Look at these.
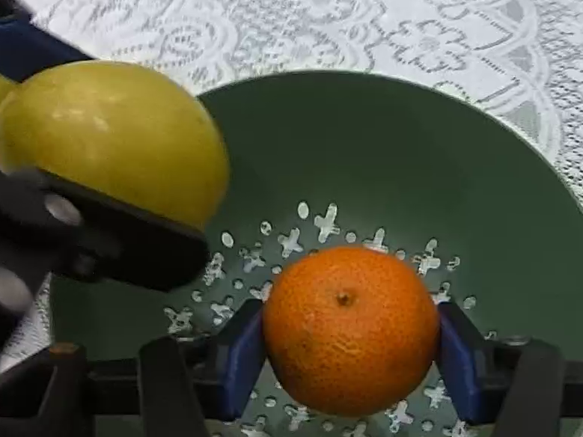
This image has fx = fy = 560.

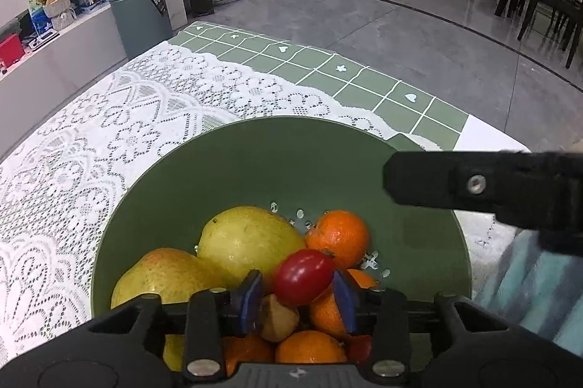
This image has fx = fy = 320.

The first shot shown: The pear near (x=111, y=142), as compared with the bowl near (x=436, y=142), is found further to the left in the image.
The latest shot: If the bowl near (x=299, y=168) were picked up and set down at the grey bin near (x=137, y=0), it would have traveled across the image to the left.
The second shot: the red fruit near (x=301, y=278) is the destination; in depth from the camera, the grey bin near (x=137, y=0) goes closer
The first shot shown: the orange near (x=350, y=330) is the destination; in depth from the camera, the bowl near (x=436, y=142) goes closer
